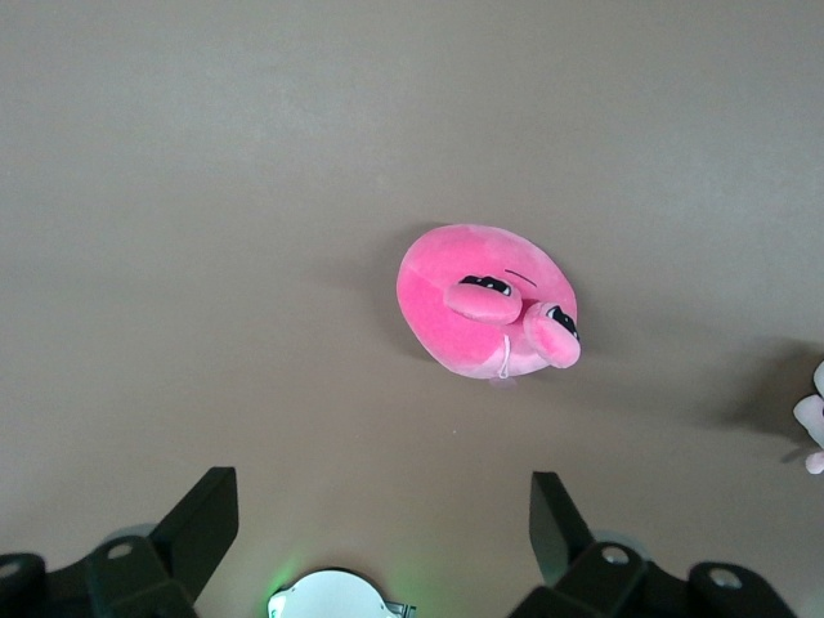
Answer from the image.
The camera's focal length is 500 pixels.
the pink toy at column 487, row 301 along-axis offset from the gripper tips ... 24.7cm
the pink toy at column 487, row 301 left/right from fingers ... right by 6.8cm
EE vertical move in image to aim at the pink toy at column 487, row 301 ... up
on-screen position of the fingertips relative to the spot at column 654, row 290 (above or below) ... below
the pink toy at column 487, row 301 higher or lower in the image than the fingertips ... higher
